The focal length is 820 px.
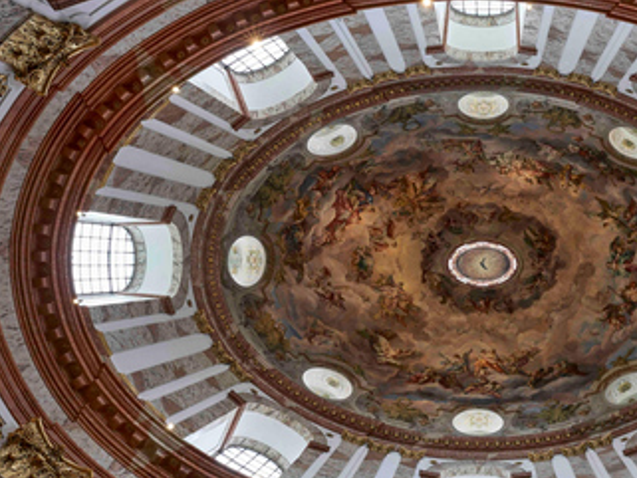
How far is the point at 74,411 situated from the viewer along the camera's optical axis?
18.5m

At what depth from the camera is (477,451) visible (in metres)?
22.6

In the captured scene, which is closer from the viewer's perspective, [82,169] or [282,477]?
[82,169]

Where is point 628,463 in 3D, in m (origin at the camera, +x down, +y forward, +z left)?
(5.96, 20.52, -8.14)

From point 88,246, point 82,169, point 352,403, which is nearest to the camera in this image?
point 82,169

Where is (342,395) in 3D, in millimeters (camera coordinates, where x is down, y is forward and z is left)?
(4745, 25093, -781)

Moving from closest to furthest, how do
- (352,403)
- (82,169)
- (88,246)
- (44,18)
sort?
(44,18)
(82,169)
(88,246)
(352,403)

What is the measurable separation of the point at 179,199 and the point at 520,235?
1099 centimetres

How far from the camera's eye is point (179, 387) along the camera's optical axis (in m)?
22.0

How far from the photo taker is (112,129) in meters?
17.5

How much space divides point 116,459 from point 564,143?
14.9 metres

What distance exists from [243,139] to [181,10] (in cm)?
636

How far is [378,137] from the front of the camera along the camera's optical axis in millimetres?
24651

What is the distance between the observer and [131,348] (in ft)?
69.5

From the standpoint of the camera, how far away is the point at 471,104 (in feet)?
76.3

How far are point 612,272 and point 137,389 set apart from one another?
14552 millimetres

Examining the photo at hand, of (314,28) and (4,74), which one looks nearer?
(4,74)

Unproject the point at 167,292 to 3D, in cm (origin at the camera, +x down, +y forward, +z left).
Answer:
(143, 2281, 379)

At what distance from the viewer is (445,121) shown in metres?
24.1

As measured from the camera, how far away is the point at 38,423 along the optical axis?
55.7 ft

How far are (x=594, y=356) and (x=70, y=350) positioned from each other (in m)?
15.1

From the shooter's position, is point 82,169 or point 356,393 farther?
point 356,393

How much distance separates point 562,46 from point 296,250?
11127mm
